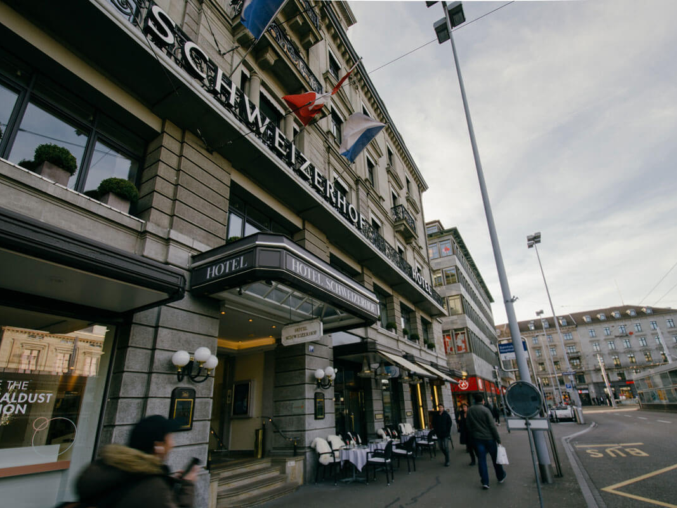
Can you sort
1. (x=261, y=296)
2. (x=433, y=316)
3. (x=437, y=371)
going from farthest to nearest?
(x=433, y=316) > (x=437, y=371) > (x=261, y=296)

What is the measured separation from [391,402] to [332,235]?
931 centimetres

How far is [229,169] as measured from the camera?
31.4 ft

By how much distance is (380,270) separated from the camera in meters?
17.5

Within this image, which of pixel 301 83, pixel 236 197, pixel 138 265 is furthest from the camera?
pixel 301 83

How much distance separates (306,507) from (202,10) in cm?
1298

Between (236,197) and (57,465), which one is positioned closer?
(57,465)

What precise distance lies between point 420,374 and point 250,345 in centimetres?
760

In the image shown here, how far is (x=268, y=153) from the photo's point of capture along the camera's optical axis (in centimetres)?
982

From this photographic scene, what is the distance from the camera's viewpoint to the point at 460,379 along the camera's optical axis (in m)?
29.1

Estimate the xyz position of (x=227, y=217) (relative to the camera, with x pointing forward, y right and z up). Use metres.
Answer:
(9.22, -2.90, 0.95)

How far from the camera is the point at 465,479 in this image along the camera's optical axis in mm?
9421

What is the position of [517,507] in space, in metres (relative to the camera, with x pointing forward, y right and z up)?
(6.86, 3.36, -4.76)

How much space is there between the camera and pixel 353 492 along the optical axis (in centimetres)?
853

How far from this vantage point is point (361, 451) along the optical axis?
958 centimetres

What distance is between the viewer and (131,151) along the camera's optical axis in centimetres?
790

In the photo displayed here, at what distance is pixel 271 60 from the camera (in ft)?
40.9

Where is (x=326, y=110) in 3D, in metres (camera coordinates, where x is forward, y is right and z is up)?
(16.76, -0.57, 6.71)

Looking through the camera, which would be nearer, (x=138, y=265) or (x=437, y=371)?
(x=138, y=265)

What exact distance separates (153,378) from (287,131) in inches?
397

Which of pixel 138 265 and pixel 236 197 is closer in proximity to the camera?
pixel 138 265

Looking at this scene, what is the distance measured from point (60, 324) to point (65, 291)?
92cm

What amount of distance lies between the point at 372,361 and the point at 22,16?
13.3 m
